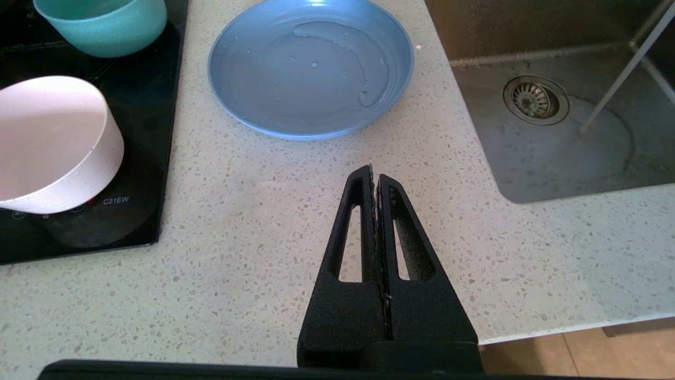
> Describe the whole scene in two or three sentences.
A black two-fingered gripper reaches over a pale speckled countertop, with a wet blue plate ahead of it. On the left, a pale pink pot or bowl and a teal bowl sit on a black cooktop. On the right is a metal sink with a drain, and a bit of tiled floor shows at the lower right.
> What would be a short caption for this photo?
Robot gripper over a kitchen counter
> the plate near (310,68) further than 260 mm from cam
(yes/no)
Yes
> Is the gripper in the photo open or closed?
The gripper is closed, or very nearly so, with its two fingertips together.
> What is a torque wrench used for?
It is used to tighten a bolt or nut to a specific torque.
